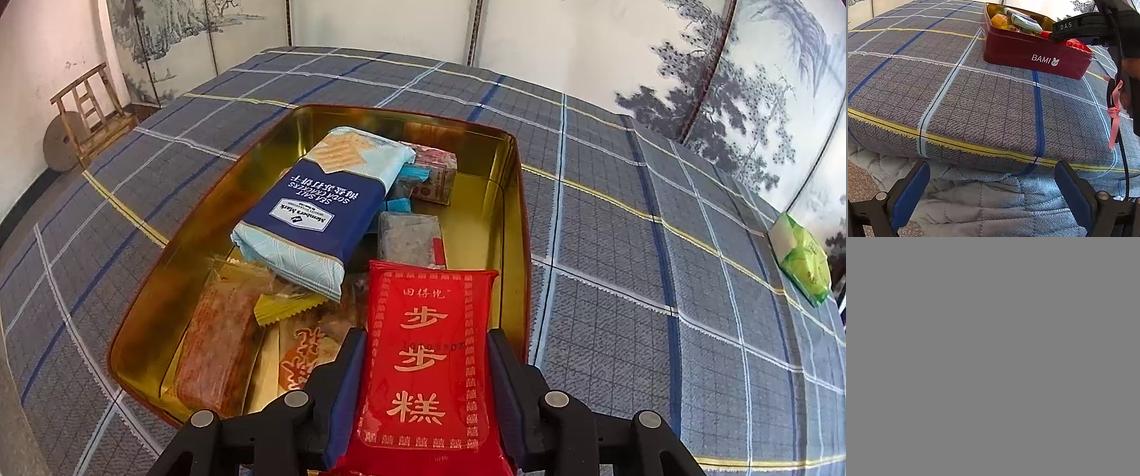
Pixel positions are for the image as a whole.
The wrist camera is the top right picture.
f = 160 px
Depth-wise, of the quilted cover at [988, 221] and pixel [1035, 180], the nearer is the quilted cover at [988, 221].
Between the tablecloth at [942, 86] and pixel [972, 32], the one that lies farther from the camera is pixel [972, 32].
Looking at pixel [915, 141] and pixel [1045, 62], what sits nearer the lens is pixel [915, 141].
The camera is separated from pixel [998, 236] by 5.0 inches.
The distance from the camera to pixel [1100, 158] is 5.0 inches.
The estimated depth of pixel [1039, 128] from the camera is 5.2 inches.
